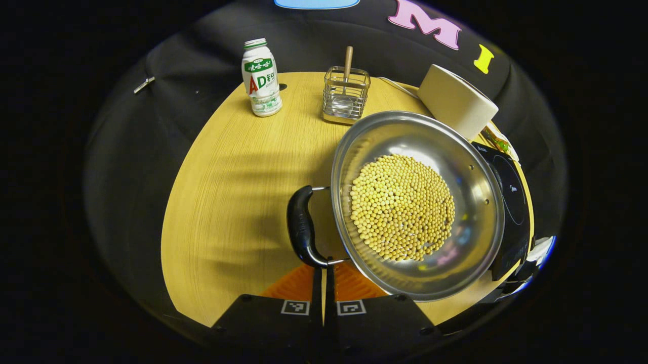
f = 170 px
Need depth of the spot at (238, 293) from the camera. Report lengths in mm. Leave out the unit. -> 144
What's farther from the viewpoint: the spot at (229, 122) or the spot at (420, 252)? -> spot at (229, 122)
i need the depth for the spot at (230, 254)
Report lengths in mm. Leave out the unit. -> 170
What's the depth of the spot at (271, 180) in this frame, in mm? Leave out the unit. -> 226
